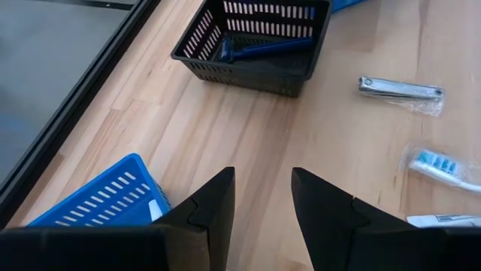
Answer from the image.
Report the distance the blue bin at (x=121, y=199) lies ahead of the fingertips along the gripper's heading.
About 10.4 cm.
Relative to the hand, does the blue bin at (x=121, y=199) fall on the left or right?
Left.
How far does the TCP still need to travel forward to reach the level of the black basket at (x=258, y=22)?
About 24.5 cm.
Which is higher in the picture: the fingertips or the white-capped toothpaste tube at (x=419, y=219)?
The fingertips.
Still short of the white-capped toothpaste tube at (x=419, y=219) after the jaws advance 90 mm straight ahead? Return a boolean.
False
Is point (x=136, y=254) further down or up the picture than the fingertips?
Down.
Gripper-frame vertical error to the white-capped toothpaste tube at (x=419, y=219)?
7.4 cm down.
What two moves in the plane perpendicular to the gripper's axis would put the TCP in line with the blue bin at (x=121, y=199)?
12.9 cm left, 8.2 cm down.
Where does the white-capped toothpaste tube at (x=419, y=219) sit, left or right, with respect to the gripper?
Right.
